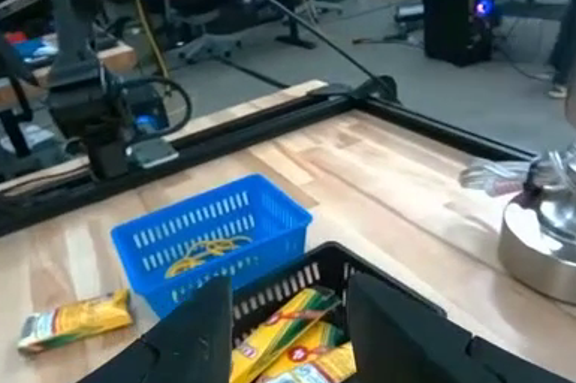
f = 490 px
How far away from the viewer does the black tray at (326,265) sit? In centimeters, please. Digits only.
36.8
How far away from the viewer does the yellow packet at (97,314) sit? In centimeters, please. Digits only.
40.5
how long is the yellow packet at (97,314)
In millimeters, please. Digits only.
90
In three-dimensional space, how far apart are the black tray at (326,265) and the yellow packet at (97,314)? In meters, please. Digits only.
0.193
